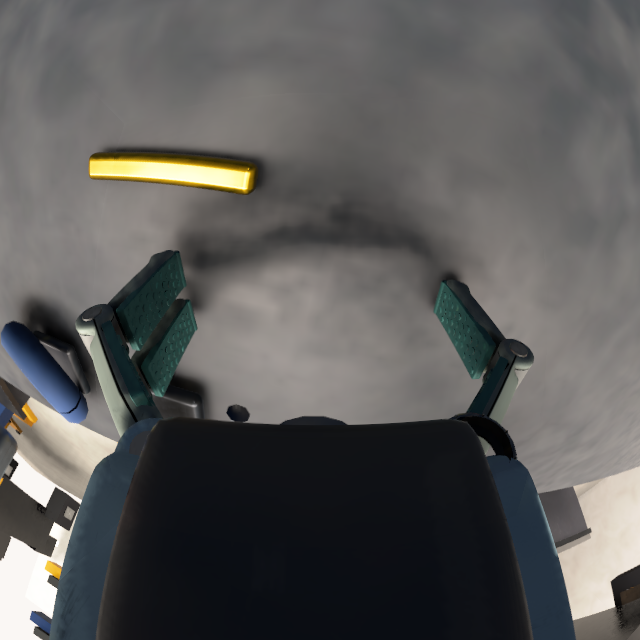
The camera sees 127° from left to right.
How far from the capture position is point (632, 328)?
135mm

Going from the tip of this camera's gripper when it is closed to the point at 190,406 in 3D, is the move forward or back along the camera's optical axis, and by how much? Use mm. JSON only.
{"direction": "forward", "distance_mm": 38}

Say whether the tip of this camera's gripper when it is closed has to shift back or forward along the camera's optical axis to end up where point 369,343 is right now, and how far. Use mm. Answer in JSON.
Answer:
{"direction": "forward", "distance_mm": 22}

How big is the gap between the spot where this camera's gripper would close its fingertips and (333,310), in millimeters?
17

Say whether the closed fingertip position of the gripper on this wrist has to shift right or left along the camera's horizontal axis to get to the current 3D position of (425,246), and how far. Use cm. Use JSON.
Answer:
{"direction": "right", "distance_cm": 5.1}

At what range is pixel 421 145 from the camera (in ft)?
0.318

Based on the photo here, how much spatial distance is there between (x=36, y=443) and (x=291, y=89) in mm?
6338

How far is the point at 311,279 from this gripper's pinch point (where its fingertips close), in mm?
7

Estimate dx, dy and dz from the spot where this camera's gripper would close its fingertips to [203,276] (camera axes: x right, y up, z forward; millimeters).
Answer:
(-55, 9, 5)

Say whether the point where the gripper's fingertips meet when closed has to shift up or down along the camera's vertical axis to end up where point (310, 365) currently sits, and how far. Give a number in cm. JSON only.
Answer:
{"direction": "down", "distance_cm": 3.9}

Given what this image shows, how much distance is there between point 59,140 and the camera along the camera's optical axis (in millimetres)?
90

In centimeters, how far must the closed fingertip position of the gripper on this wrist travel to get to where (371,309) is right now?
3.1

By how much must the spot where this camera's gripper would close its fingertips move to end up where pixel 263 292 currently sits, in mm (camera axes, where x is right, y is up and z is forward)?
(-25, 1, 8)

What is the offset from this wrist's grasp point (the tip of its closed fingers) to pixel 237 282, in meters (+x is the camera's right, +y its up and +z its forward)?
(-0.037, 0.005, 0.006)

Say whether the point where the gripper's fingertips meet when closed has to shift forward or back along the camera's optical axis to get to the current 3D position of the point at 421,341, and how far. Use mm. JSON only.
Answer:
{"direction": "forward", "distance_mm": 20}

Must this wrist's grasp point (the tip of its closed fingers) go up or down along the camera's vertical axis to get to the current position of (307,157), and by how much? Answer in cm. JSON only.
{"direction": "up", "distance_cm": 5.2}

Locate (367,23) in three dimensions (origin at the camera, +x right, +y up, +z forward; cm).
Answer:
(1.8, 11.4, 6.8)

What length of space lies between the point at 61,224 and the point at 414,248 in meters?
0.201

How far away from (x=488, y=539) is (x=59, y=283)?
0.774ft

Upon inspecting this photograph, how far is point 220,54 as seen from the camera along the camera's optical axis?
7.7 centimetres
